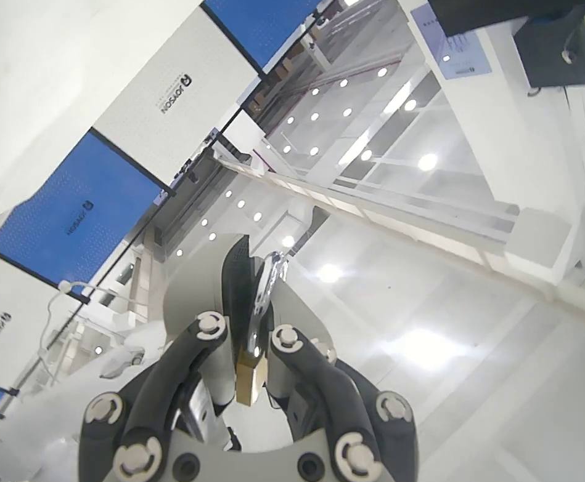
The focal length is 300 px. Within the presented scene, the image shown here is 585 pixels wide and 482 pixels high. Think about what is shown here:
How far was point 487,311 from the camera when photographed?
6210 millimetres

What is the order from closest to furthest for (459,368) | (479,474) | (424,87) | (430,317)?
1. (479,474)
2. (459,368)
3. (430,317)
4. (424,87)

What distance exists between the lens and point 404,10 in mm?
2863

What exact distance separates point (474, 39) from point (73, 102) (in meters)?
3.377

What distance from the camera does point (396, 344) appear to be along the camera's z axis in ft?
23.259

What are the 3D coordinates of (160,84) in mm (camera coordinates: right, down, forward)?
(-1107, -1330, 2435)

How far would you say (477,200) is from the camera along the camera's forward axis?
7.163 meters

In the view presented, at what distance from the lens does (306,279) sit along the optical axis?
30.141 ft

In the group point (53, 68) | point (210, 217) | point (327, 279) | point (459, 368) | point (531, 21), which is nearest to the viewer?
point (53, 68)

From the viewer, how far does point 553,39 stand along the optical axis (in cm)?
244.7

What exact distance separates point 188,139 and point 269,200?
8362 millimetres

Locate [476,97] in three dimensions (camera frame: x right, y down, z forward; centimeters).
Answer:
(186.6, -145.5, 323.1)

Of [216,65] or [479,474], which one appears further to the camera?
[479,474]

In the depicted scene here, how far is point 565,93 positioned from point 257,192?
370.52 inches

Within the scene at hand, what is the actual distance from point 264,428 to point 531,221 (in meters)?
7.032

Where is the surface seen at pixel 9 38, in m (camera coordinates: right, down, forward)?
(-0.150, -0.110, 0.137)

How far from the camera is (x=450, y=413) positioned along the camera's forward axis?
574.4cm

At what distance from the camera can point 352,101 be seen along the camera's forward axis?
426.84 inches

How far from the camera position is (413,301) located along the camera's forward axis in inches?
288.29

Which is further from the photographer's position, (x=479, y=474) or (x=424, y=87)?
(x=424, y=87)

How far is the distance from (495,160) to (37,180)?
4.552 meters

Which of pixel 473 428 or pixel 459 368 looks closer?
pixel 473 428

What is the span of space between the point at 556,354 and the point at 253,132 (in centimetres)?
903.9
